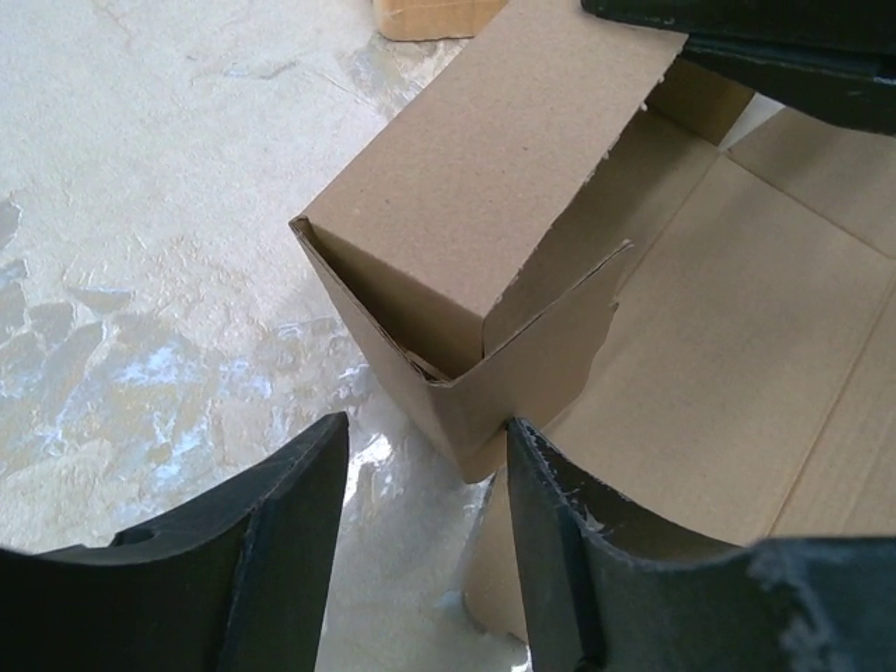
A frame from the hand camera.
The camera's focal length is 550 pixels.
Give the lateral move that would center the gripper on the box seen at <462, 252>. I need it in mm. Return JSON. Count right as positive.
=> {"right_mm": 9}
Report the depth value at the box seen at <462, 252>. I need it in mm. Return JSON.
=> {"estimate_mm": 112}
